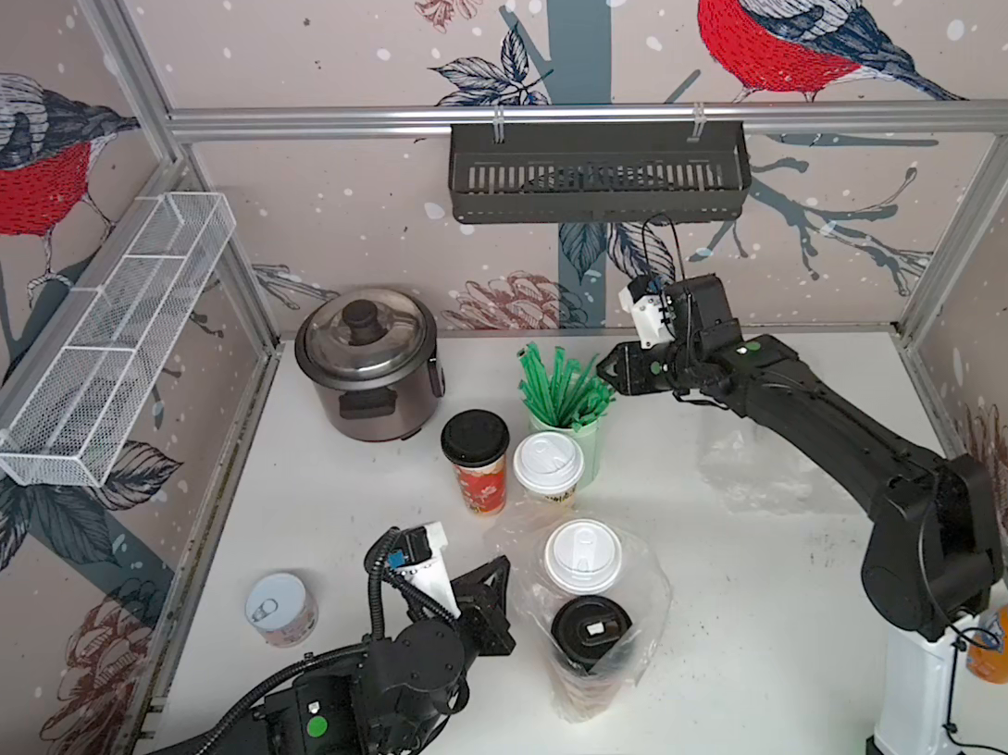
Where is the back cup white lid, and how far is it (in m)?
(580, 556), 0.759 m
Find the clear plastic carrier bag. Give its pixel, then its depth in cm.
(596, 593), 74.6 cm
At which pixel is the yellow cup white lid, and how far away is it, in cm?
(548, 468), 83.6 cm
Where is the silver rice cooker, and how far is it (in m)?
(372, 369), 0.934 m
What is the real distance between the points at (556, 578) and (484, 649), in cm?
13.8
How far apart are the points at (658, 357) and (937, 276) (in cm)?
65.6
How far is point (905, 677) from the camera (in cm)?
59.6
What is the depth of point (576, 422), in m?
0.869
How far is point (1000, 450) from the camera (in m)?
1.018
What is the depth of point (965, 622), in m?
0.560
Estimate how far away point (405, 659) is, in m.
0.518
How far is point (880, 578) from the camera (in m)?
0.554
